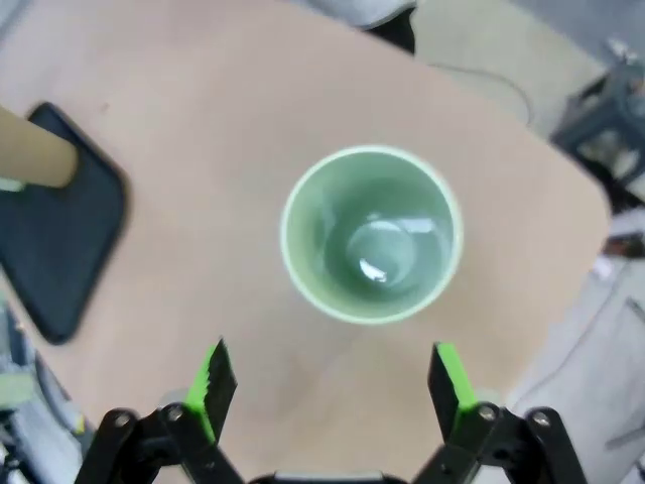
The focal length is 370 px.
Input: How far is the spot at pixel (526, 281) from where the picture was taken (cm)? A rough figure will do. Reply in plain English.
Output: It's 30 cm away.
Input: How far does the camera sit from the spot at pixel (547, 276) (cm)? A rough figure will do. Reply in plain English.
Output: Roughly 30 cm from the viewpoint.
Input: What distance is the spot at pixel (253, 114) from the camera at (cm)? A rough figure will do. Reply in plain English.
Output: Its depth is about 36 cm.
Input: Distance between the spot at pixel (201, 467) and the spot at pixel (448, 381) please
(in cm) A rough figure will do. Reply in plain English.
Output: About 8 cm, straight-line.
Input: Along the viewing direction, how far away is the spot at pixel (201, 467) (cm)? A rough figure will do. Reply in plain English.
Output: The camera is 7 cm from the spot at pixel (201, 467).
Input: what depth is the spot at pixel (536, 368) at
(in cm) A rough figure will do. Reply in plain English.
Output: About 109 cm from the camera.
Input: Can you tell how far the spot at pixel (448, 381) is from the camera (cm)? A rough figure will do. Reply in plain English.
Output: Close to 12 cm.
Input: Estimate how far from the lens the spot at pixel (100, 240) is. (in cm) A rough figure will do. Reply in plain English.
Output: 38 cm from the camera.
